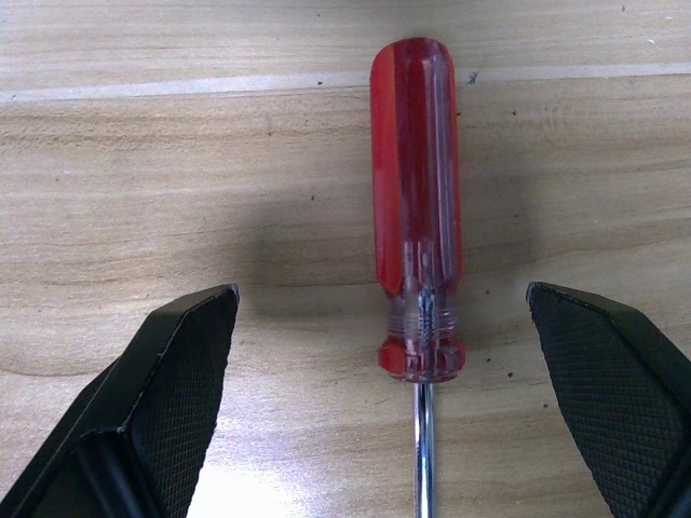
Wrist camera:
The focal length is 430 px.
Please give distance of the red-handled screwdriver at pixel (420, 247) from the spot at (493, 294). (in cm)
3.2 cm
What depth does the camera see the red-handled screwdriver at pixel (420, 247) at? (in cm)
10.4 cm
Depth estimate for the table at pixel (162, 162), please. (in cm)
11.9 cm
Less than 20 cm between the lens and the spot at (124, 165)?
yes
